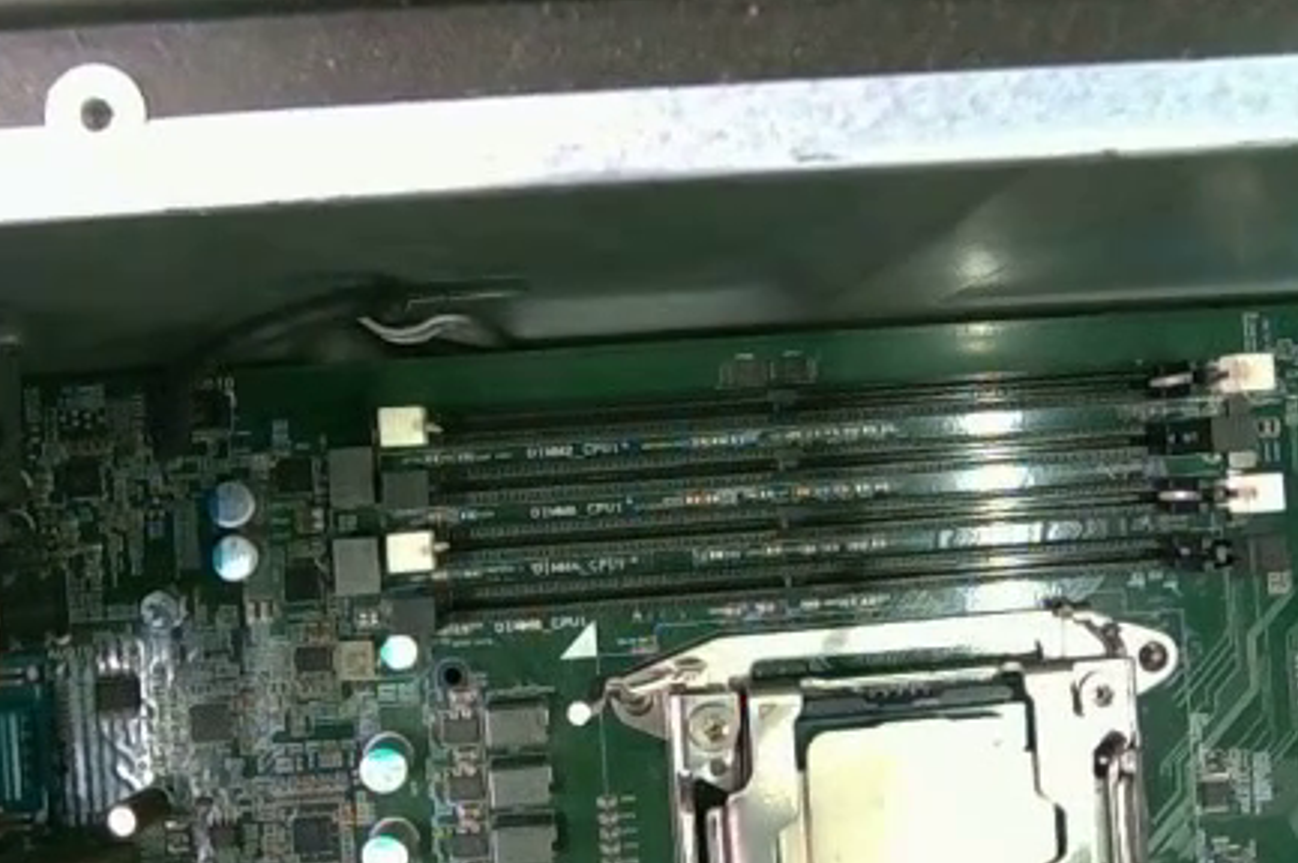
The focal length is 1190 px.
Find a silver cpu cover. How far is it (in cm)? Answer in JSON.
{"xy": [915, 792], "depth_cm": 20.4}
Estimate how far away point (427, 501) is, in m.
0.190
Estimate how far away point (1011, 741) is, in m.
0.205
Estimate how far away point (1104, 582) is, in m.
0.214
